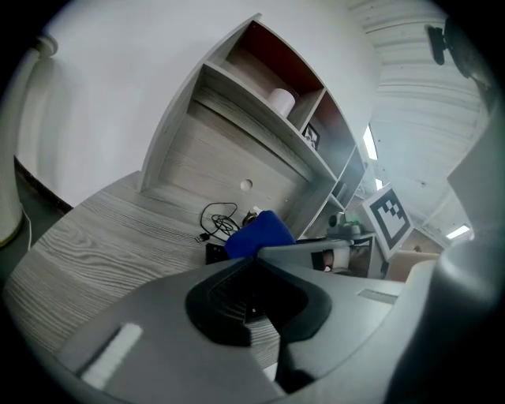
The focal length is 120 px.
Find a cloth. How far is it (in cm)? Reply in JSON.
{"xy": [260, 233], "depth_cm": 15.5}
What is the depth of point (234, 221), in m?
0.39
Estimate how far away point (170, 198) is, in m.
0.29
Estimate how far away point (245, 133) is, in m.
0.39
